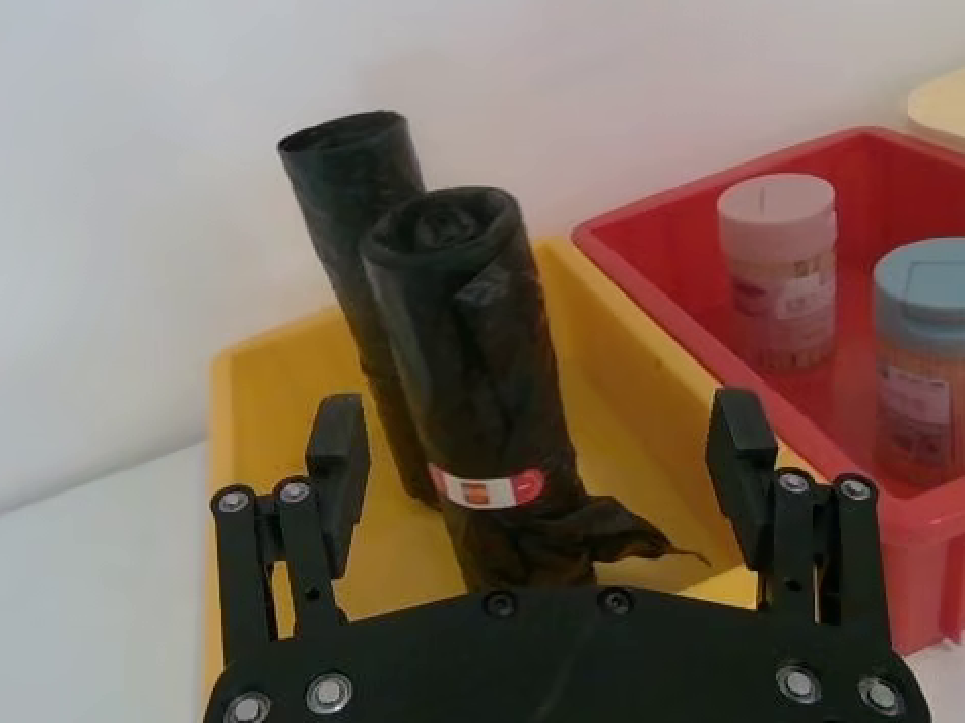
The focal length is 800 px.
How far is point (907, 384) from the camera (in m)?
0.292
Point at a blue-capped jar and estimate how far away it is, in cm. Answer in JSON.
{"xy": [953, 297], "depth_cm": 27.2}
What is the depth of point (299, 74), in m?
0.367
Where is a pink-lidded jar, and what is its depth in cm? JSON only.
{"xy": [779, 222], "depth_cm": 34.9}
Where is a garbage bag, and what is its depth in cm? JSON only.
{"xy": [447, 258], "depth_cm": 18.6}
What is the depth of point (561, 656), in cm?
11.1
